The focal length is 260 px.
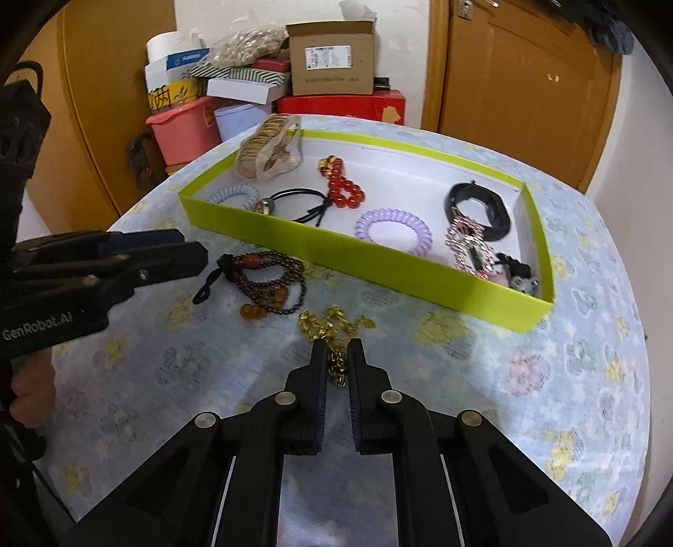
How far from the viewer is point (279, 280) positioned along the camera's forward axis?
15.5 centimetres

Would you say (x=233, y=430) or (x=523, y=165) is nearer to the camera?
(x=233, y=430)

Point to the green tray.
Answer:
(379, 269)

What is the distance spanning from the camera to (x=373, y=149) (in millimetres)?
235

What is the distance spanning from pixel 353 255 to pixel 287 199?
10.4cm

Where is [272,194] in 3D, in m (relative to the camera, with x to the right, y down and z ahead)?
(-0.057, -0.080, 0.220)

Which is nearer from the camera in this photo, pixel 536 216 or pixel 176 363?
pixel 176 363

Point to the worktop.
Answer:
(589, 379)

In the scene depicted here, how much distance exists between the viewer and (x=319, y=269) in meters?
0.163

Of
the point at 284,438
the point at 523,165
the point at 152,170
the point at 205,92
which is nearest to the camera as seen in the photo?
the point at 284,438

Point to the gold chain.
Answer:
[332, 324]

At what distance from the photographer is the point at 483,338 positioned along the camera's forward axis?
129 mm

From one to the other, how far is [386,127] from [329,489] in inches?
16.60

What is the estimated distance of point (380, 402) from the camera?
76 mm

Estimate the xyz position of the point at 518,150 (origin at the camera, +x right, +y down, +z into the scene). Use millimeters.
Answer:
(735, -526, 743)

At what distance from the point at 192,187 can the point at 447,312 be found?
0.221 m

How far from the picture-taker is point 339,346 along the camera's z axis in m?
0.130

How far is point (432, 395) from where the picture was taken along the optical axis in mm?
112

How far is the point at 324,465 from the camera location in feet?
0.306

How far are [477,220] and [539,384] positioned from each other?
5.55 inches
